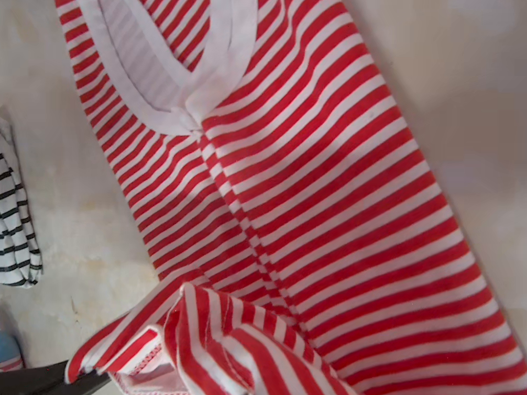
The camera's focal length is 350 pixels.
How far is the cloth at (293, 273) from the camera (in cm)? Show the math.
Physical span ≈ 17.8 cm
Edge pixels: (99, 371), (445, 198)
Apparent span = √((445 - 99)² + (371 - 198)²) = 387 px
Distance from the camera = focal length · physical span / apparent span = 350 · 17.8 / 387 = 16.1 cm
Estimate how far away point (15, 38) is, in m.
0.34
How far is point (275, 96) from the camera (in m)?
0.17
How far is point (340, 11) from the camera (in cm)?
14.2
